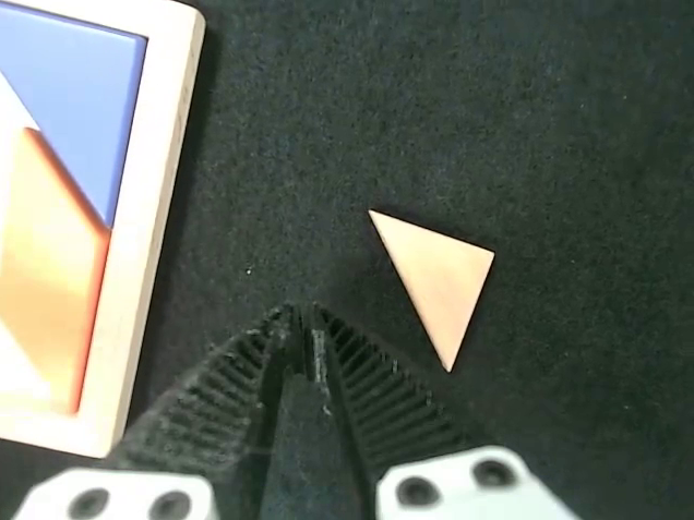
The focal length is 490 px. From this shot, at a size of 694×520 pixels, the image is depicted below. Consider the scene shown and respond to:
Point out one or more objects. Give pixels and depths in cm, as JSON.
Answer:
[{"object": "small pale tan triangle", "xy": [440, 277], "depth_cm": 13.3}]

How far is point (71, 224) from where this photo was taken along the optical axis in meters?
0.128

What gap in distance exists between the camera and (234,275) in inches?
5.38

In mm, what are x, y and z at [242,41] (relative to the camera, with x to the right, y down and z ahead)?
(-27, -57, 130)

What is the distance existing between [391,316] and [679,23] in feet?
0.368

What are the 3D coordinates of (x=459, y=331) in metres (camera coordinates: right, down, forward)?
(0.031, 0.020, 0.135)

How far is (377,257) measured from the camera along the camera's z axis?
0.448 ft

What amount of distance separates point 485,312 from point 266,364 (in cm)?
6.5

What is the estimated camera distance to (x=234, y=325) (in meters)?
0.138

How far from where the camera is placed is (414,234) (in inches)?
5.21

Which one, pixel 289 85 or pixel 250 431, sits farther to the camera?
pixel 289 85

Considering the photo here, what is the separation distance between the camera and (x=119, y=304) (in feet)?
0.437

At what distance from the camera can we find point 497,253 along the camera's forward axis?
0.449 ft

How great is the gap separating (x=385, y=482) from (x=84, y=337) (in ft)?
0.311

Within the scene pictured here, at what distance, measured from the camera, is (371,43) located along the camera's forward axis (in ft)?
0.428

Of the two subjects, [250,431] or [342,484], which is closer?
[250,431]

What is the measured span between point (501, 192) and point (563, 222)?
0.020m
